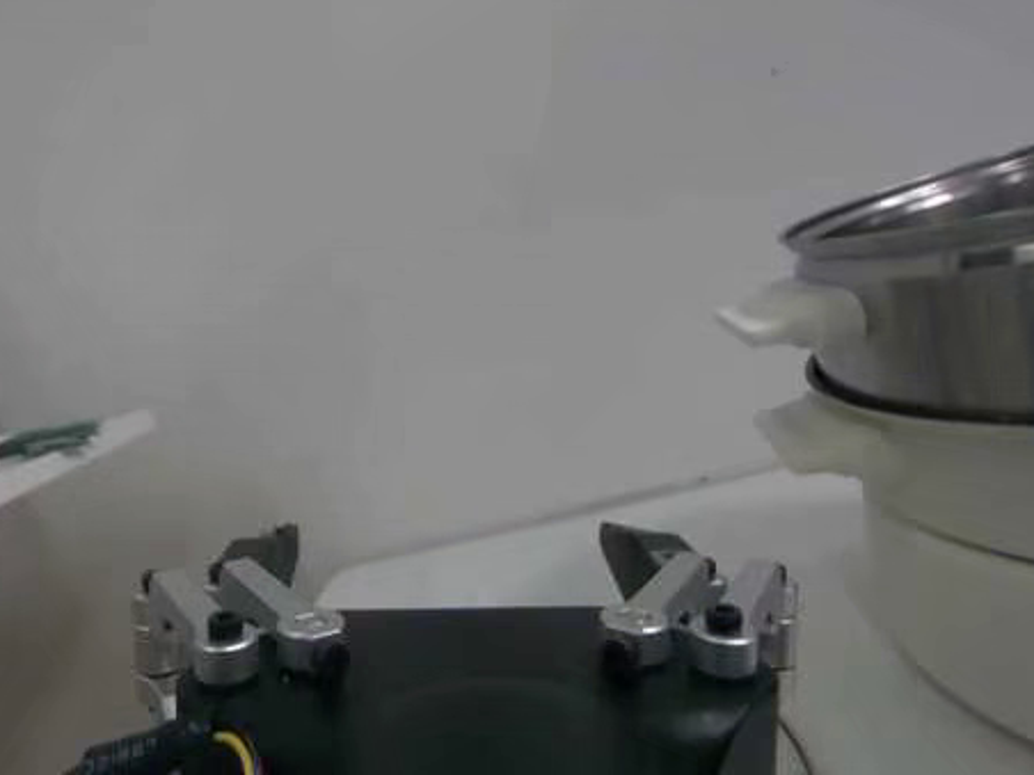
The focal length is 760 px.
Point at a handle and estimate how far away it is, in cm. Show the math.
Pixel: (799, 314)
Endpoints: (721, 310), (865, 317)
Apparent span = √((865 - 721)² + (317 - 310)²) = 144 px
Real span ≈ 6.4 cm
Distance = focal length × real span / apparent span = 760 × 6.4 / 144 = 33.8 cm
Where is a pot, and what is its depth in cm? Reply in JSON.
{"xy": [957, 300], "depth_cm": 26.1}
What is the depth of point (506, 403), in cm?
70.2
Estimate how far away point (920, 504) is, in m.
0.30
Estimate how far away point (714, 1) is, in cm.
60.4
